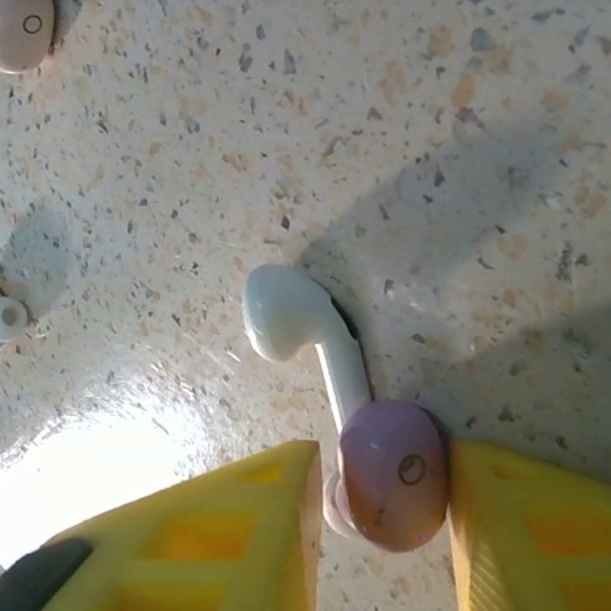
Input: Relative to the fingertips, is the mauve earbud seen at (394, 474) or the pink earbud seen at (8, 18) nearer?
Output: the mauve earbud
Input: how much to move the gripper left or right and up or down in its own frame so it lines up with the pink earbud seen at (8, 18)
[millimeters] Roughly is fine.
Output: 76 mm left; 57 mm up
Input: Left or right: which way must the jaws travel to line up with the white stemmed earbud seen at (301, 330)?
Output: left
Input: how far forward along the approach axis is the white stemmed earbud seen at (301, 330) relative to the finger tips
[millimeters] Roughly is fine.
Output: 13 mm
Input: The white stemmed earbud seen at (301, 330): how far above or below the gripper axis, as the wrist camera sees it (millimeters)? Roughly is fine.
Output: 16 mm up
